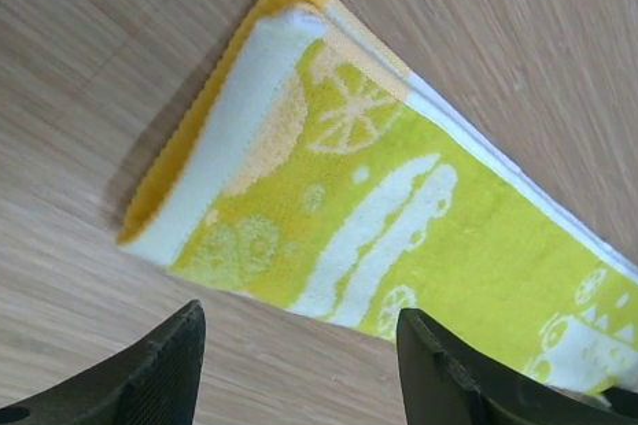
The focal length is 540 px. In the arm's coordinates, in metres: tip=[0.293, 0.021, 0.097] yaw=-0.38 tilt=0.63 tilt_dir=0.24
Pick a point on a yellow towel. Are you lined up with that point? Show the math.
Yellow towel: pixel (320, 187)
Going straight down, the gripper lands at: (195, 198)
Gap right in the image: about 0.057 m
Gap up in the image: about -0.007 m, after correcting for the viewing angle (in raw pixels, the point is above the landing spot)
Image right, in the arm's axes = (cos(yaw), sin(yaw)) = (cos(-0.38), sin(-0.38)) = (0.929, -0.371)
Image up, in the arm's axes = (-sin(yaw), cos(yaw)) = (0.371, 0.929)
Move = gap right * image right + gap up * image up = 0.057 * (0.929, -0.371) + (-0.007) * (0.371, 0.929) = (0.050, -0.028) m
Target = tip + move = (0.293, 0.021) + (0.050, -0.028) = (0.343, -0.007) m
Distance to move = sqrt(0.050^2 + (-0.028)^2) = 0.057 m
Lined up (within 0.02 m)? 0.057 >= 0.02, so no
